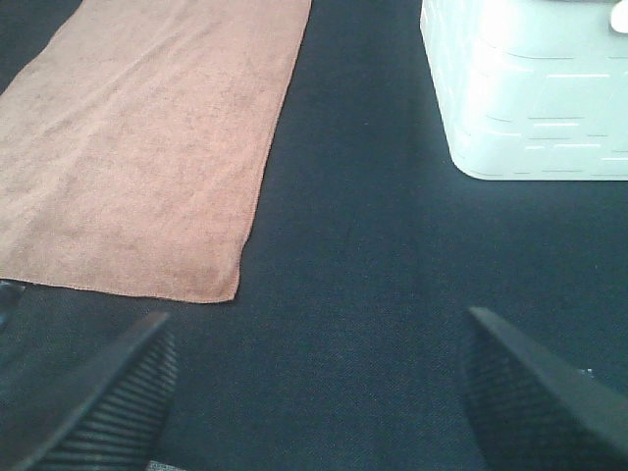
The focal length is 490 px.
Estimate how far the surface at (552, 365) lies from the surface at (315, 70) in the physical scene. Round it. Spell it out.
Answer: Fifty-one centimetres.
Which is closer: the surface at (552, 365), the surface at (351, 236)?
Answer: The surface at (552, 365).
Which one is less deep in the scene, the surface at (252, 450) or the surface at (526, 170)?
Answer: The surface at (252, 450).
